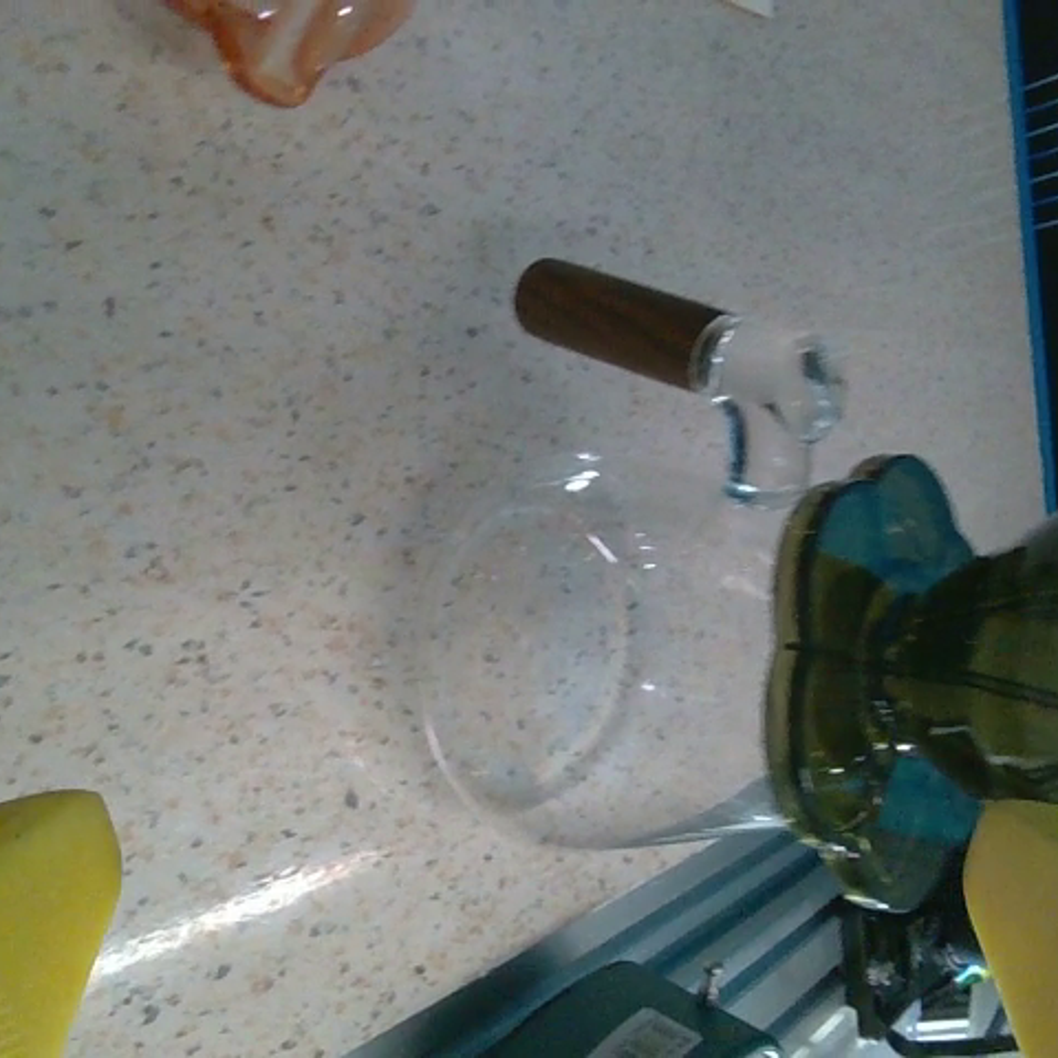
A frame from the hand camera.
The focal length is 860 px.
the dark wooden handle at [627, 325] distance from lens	205 mm
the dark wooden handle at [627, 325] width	19 mm
